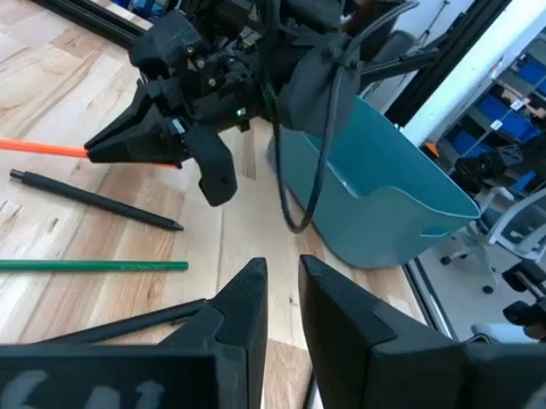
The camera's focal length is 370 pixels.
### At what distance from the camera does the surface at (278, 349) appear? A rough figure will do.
Roughly 302 millimeters.

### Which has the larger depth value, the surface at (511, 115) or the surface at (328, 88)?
The surface at (511, 115).

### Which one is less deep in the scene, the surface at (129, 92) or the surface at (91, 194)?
The surface at (91, 194).

